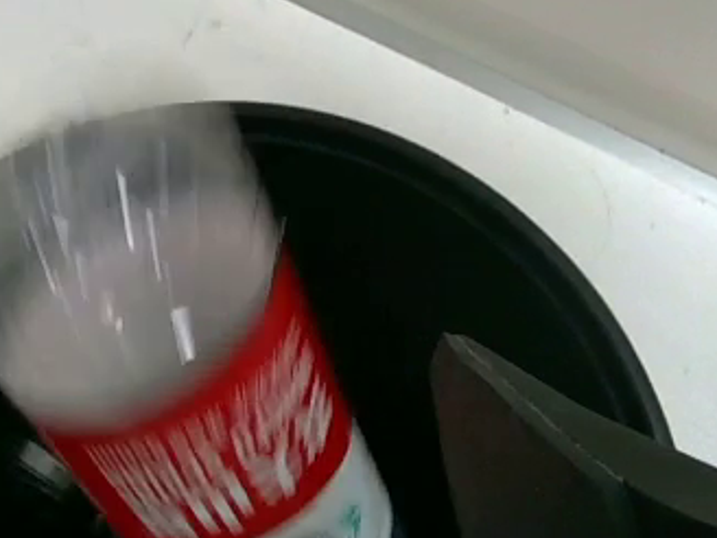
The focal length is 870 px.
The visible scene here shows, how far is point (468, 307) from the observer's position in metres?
0.281

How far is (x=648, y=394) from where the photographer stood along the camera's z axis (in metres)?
0.231

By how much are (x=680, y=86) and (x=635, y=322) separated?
149 mm

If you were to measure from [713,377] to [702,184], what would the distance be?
0.130 metres

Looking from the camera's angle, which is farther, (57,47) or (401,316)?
(57,47)

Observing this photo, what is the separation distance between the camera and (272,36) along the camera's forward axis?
24.36 inches

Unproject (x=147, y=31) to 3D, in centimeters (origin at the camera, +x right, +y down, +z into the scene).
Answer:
(-15.4, -17.4, 61.6)

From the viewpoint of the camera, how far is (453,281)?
28.0 centimetres

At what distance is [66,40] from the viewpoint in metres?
0.609

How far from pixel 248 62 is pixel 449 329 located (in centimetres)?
36.8

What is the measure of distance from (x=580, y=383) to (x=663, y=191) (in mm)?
367

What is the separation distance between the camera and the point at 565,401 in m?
0.115

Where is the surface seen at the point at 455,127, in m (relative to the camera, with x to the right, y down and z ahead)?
(0.063, -0.095, 0.592)

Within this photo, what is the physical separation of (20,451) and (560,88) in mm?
441

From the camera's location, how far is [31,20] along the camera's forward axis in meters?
0.615

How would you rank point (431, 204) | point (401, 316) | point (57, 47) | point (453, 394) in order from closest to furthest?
point (453, 394) → point (431, 204) → point (401, 316) → point (57, 47)

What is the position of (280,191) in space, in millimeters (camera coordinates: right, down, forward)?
(-26, -26, 283)

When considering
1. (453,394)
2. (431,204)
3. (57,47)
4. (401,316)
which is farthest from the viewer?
(57,47)

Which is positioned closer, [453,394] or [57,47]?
[453,394]

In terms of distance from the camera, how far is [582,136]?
59.7 centimetres

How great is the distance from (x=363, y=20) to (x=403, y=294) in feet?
1.241

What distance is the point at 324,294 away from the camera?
32.7cm
